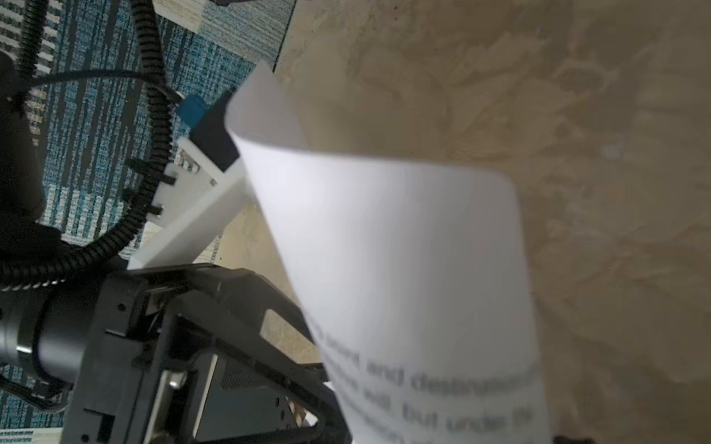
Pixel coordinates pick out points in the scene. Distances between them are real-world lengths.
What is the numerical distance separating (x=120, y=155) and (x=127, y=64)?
0.118m

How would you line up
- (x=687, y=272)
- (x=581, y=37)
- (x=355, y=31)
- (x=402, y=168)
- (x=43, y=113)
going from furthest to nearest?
(x=43, y=113), (x=355, y=31), (x=581, y=37), (x=687, y=272), (x=402, y=168)

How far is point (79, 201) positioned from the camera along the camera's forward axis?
557mm

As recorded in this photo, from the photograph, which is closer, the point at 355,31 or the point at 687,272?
the point at 687,272

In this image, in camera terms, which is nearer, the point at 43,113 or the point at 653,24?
the point at 653,24

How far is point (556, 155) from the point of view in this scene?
0.493 feet

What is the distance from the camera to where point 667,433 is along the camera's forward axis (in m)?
0.100

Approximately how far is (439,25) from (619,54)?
0.121 meters

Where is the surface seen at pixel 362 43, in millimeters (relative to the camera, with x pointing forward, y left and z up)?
(323, -6, 138)

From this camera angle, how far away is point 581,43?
154mm

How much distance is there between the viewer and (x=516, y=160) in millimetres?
165

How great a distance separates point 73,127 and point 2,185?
1.511 ft

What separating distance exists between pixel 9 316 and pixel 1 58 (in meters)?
0.102

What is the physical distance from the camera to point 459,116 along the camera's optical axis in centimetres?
20.2

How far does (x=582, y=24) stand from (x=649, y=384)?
12.8cm

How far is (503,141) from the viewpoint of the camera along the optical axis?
174 millimetres

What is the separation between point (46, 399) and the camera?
0.182 m

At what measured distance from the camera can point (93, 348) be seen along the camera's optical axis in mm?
141

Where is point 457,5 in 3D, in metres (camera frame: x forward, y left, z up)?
(0.228, -0.060, 0.118)

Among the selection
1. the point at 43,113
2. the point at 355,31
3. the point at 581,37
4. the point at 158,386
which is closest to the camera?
the point at 158,386

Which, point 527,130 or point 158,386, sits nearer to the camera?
point 158,386

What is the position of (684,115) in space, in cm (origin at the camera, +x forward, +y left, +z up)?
(11.8, -10.3, 3.1)

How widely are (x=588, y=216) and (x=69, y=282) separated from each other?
0.718 ft
